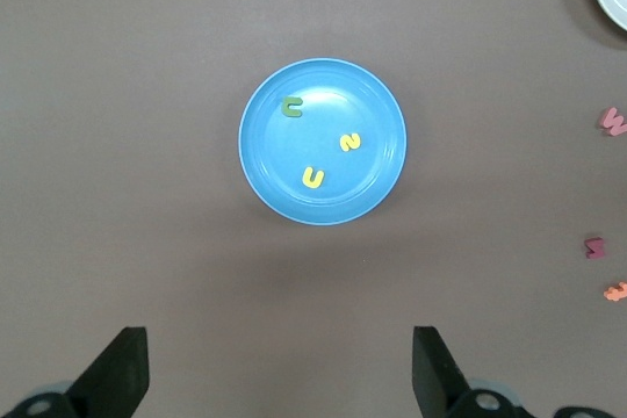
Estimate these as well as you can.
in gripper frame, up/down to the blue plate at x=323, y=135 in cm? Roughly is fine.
up by 7
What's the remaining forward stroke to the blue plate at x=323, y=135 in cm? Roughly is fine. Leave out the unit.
39
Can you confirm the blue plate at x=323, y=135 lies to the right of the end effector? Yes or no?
yes
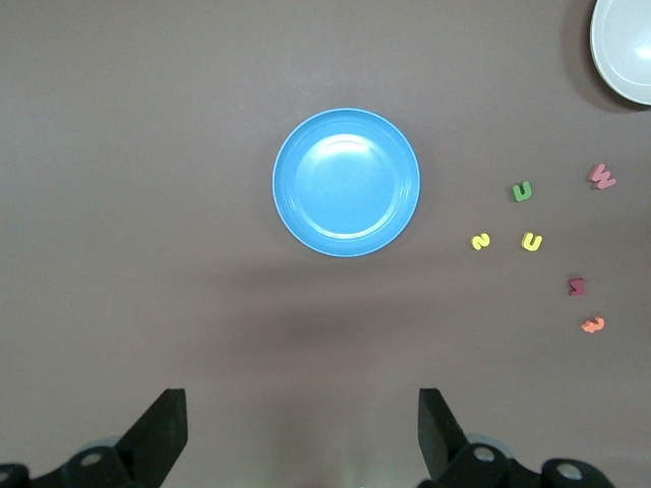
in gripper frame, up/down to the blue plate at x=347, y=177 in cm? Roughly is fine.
up by 13
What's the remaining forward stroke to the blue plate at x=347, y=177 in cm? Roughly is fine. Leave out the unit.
39
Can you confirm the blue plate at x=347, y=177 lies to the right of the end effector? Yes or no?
yes
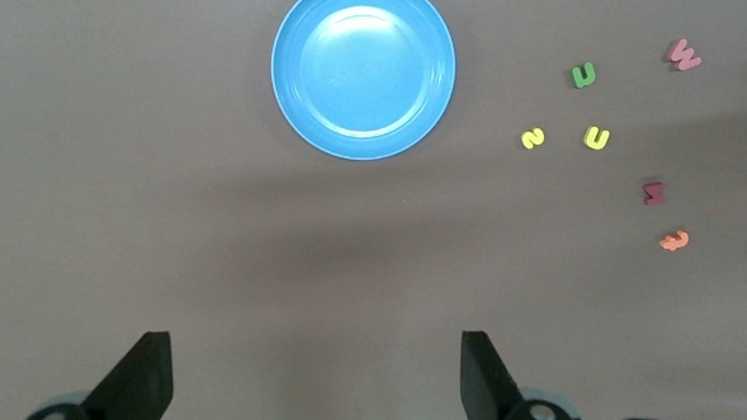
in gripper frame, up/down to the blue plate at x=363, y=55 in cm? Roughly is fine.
up by 14
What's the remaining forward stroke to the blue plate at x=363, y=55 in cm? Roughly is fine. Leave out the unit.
39
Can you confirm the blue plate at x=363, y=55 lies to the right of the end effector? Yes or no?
yes
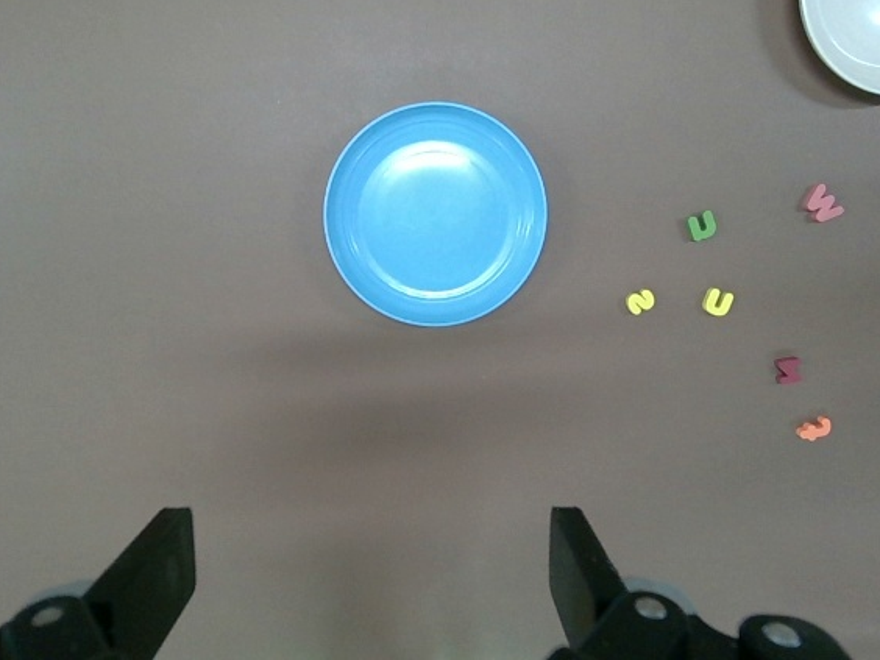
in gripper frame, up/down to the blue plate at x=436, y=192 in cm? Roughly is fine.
up by 12
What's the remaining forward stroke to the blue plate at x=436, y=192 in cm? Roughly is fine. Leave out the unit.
40
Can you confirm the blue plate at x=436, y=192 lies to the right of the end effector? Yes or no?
yes
